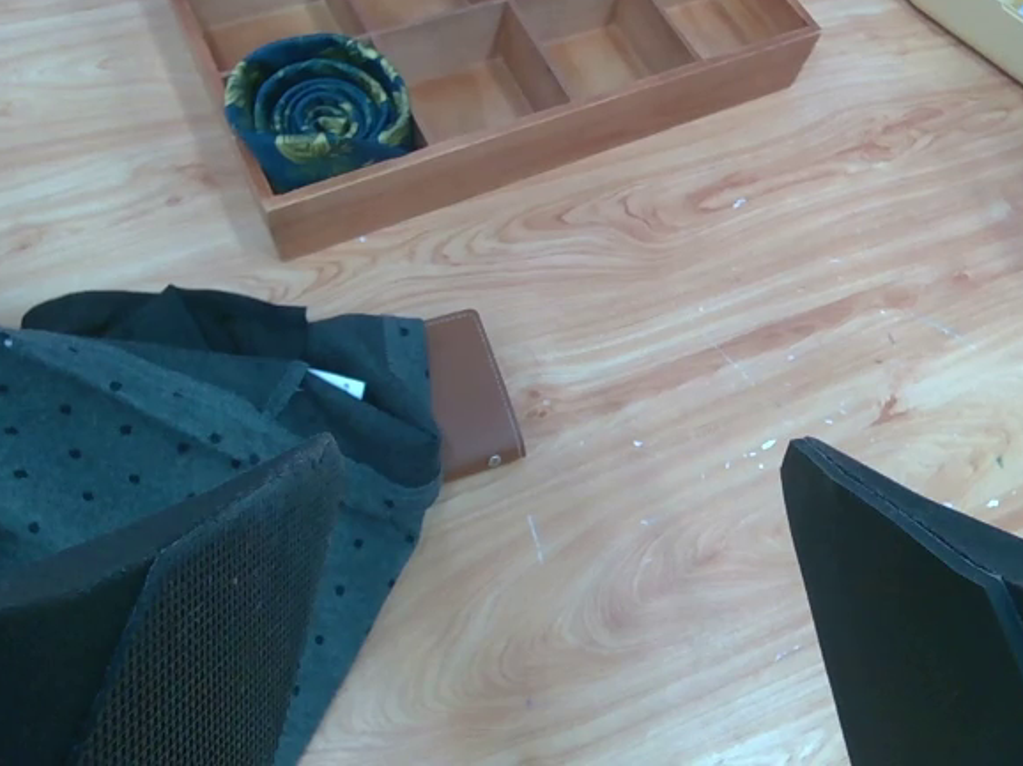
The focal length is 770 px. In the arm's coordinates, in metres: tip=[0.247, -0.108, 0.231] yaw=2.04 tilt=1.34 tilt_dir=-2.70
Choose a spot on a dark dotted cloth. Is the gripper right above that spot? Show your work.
Dark dotted cloth: at (0, 439)
Where the gripper would land: (501, 608)
Error right in the image ≈ -0.187 m
Error up in the image ≈ 0.039 m
Image right, in the arm's axes = (cos(yaw), sin(yaw)) = (cos(2.04), sin(2.04)) = (-0.452, 0.892)
Image up, in the arm's axes = (-sin(yaw), cos(yaw)) = (-0.892, -0.452)
Move = error right × image right + error up × image up = -0.187 × (-0.452, 0.892) + 0.039 × (-0.892, -0.452) = (0.050, -0.184) m
New position = tip + move = (0.247, -0.108) + (0.050, -0.184) = (0.297, -0.292) m
Length of the move = √(0.050² + (-0.184)²) = 0.191 m
Lined up (within 0.02 m)? 0.191 ≥ 0.02, so no
